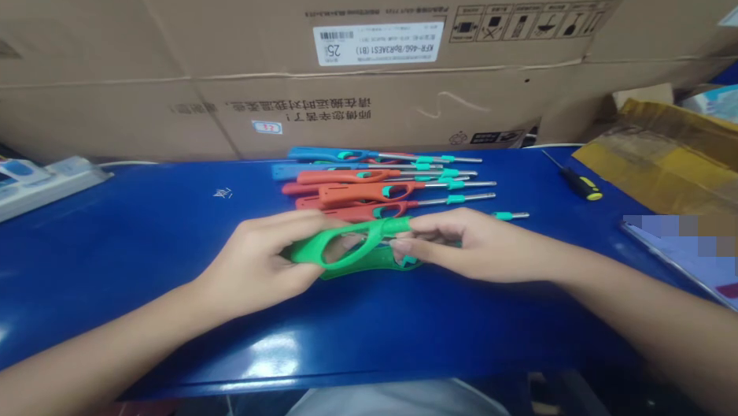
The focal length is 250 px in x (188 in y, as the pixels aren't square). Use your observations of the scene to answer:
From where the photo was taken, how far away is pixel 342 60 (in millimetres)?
295

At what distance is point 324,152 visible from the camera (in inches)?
16.03

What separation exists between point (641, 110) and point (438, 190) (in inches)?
11.40

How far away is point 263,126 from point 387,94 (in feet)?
0.652

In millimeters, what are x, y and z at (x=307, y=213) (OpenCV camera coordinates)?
(-48, 6, 197)

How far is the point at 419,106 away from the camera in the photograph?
366 millimetres

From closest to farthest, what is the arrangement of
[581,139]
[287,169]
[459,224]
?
1. [459,224]
2. [287,169]
3. [581,139]

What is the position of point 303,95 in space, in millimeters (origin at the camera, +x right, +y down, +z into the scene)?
(-91, -206, 337)

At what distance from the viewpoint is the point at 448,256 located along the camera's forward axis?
0.638ft

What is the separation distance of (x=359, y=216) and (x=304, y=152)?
18.2cm

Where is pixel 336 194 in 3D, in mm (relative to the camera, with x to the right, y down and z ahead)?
(-43, -25, 334)

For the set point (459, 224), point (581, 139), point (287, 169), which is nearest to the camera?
point (459, 224)

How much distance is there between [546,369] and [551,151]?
1.398 ft

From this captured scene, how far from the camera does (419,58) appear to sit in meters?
0.298

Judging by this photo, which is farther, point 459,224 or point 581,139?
point 581,139

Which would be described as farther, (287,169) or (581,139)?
(581,139)

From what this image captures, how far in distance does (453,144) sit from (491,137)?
6.5 cm

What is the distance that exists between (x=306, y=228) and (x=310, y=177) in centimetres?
19.4

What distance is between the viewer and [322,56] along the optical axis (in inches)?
11.38

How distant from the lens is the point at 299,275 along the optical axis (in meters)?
0.180

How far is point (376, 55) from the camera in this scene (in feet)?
0.957

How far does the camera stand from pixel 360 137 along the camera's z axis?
419mm
